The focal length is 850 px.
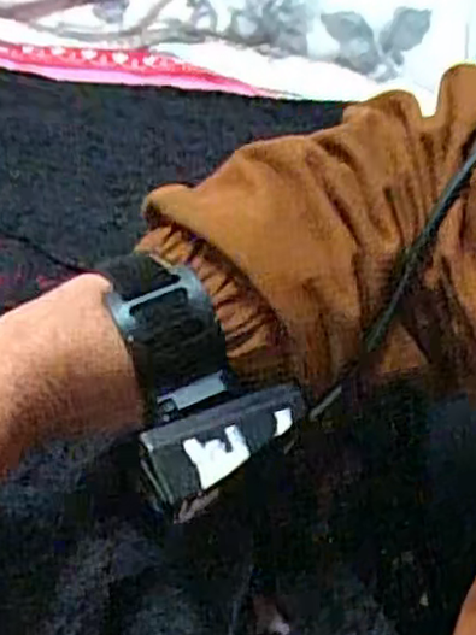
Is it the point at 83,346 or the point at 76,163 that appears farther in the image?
the point at 76,163

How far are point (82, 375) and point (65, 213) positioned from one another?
30.8 cm

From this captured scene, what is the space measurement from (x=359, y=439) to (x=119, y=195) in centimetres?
30.6

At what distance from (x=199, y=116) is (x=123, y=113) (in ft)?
0.198

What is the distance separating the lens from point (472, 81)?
354mm

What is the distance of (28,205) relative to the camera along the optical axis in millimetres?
608

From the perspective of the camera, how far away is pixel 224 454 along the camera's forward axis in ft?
1.027

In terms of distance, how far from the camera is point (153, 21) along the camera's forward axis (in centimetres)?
80.1

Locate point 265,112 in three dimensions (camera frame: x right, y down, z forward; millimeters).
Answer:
(24, -166, 730)

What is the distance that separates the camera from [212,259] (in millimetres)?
328

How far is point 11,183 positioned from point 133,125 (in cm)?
12.0

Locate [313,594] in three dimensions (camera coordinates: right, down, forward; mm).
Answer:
(35, 129, 383)

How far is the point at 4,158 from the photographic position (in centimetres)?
66.4

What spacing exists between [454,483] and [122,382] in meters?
0.177

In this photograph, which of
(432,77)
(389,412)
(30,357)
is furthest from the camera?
(432,77)

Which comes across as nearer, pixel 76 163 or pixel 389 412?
pixel 389 412

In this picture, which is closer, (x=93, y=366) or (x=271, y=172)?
(x=93, y=366)

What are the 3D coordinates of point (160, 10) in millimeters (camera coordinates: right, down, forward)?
(-66, -266, 796)

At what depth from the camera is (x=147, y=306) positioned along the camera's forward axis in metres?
0.318

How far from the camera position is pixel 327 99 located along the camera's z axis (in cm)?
72.9

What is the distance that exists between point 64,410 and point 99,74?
0.544m

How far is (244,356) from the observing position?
13.04 inches

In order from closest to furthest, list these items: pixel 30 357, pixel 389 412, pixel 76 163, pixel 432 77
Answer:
pixel 30 357
pixel 389 412
pixel 76 163
pixel 432 77
